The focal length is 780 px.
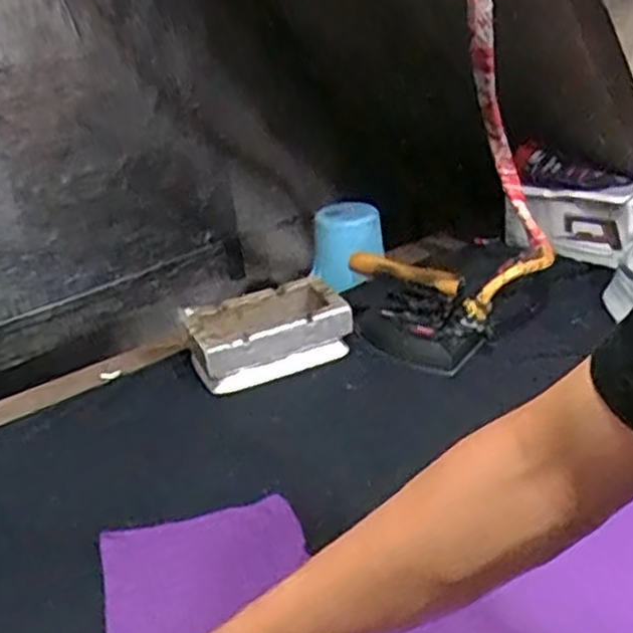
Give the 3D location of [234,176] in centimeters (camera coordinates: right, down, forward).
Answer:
(-17.2, -29.4, 163.5)

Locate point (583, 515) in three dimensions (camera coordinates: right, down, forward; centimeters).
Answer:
(15.2, 11.4, 43.9)

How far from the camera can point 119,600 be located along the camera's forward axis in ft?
2.333

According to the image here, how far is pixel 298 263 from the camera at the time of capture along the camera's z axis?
5.829ft

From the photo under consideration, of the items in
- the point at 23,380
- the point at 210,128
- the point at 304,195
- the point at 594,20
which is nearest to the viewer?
the point at 594,20

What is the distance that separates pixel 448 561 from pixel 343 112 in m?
1.456

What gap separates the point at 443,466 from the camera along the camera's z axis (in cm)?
47.7

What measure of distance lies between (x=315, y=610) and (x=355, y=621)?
0.026 meters

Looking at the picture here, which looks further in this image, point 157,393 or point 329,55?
point 329,55

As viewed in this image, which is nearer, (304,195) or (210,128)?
(210,128)

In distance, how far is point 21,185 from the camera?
52.19 inches

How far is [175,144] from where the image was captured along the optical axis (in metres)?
1.520

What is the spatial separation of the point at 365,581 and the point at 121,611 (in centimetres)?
31.9

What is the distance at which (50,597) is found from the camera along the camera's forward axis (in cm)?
83.0

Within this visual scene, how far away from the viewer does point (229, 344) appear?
1.012 metres

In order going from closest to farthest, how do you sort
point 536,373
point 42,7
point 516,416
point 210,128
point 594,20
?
point 516,416 → point 594,20 → point 536,373 → point 42,7 → point 210,128

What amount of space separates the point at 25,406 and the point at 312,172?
0.900 meters

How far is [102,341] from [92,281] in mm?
118

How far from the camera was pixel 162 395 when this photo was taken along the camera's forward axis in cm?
104.8

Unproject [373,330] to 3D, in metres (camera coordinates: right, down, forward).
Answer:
(0.082, 0.019, 1.114)

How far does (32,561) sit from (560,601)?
22.21 inches

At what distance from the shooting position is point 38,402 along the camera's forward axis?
1.090m

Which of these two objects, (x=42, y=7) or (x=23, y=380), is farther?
(x=23, y=380)
